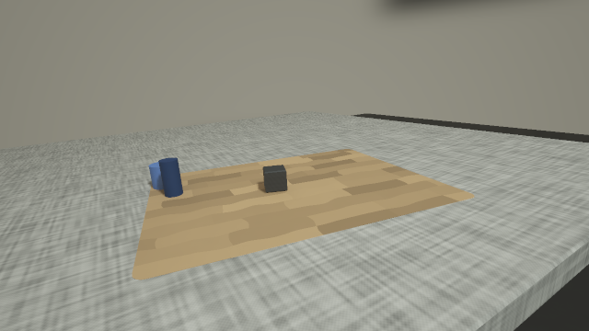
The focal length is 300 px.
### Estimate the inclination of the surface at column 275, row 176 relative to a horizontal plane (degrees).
Approximately 89 degrees

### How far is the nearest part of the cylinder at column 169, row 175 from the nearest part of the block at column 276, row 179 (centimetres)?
Approximately 9.9 centimeters

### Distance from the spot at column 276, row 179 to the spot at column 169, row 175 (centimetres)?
Approximately 12.5 centimeters

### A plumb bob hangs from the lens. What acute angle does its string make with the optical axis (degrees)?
Approximately 74 degrees

